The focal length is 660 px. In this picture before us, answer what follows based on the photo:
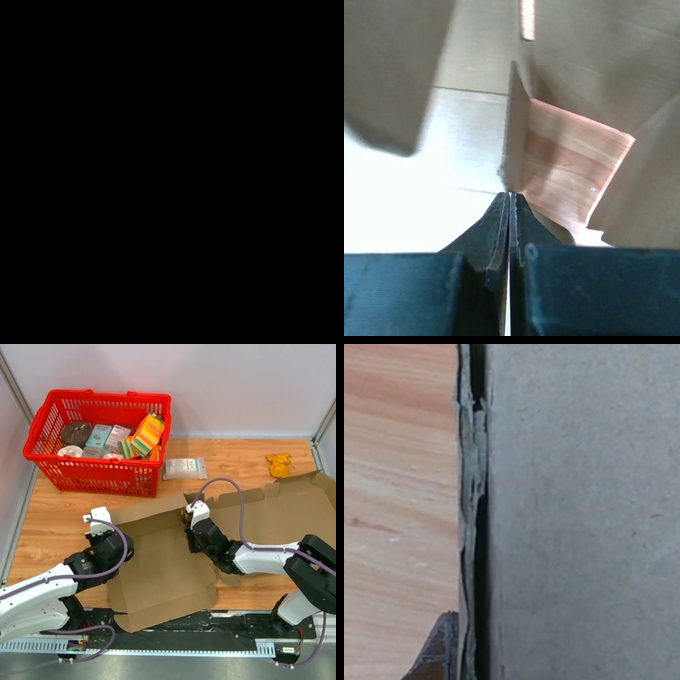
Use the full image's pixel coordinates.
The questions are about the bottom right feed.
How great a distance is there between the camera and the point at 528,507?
67 mm

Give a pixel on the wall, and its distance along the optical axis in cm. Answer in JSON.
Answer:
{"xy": [472, 640], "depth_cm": 6.6}

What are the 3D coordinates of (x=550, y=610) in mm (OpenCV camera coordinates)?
(4, 9, 62)

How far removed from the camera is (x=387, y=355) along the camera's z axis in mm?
297

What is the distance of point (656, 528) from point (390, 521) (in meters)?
0.21

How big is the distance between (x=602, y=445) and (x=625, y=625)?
0.065 ft

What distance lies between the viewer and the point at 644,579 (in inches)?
2.52

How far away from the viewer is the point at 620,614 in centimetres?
6.2

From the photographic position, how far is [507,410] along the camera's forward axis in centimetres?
7.3

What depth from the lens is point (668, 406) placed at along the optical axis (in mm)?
74

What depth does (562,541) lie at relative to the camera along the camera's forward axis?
6.6 cm

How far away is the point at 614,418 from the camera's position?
7.3cm

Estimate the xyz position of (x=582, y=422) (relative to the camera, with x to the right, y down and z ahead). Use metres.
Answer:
(0.007, -0.009, 0.072)
